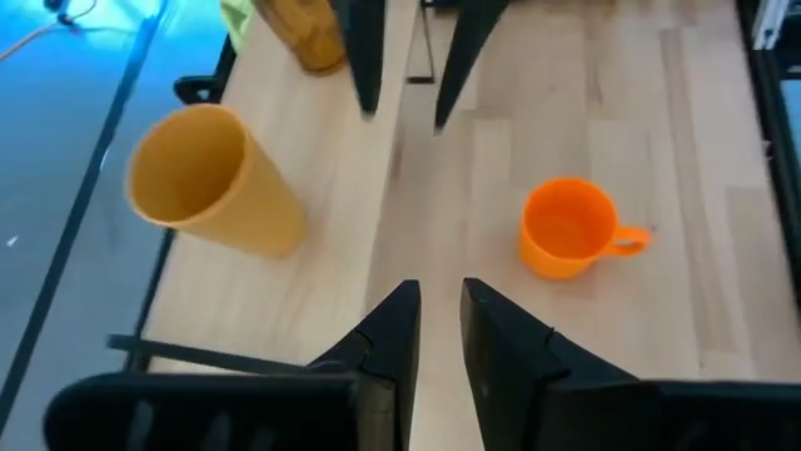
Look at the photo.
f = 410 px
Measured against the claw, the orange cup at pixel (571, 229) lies right.
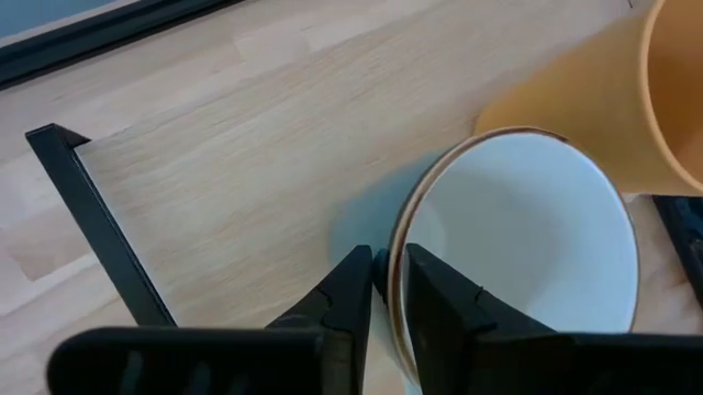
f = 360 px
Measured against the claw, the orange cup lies right.
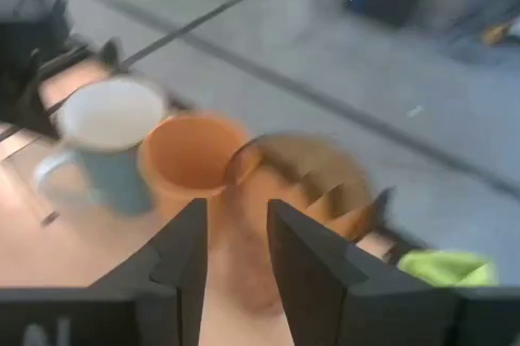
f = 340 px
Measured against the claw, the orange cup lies left.
